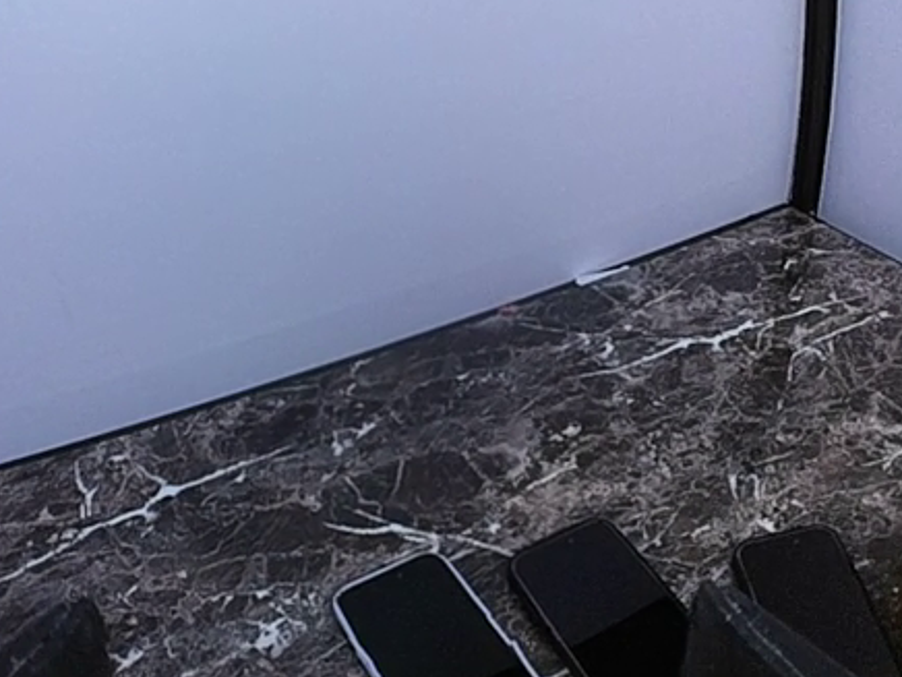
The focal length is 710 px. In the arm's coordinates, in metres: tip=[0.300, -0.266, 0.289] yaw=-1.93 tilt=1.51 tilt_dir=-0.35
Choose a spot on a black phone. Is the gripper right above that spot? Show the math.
Black phone: pixel (617, 626)
Spot straight below the gripper: below the picture
Offset right in the picture ~ 0.098 m
Offset up in the picture ~ 0.162 m
Picture right, in the arm's axes = (cos(yaw), sin(yaw)) = (cos(-1.93), sin(-1.93)) = (-0.352, -0.936)
Picture up, in the arm's axes = (-sin(yaw), cos(yaw)) = (0.936, -0.352)
Move = offset right * picture right + offset up * picture up = 0.098 * (-0.352, -0.936) + 0.162 * (0.936, -0.352) = (0.117, -0.149) m
Target = tip + move = (0.300, -0.266) + (0.117, -0.149) = (0.417, -0.415) m
Distance to move = sqrt(0.117**2 + (-0.149)**2) = 0.189 m
Lined up (within 0.02 m)? 0.189 >= 0.02, so no
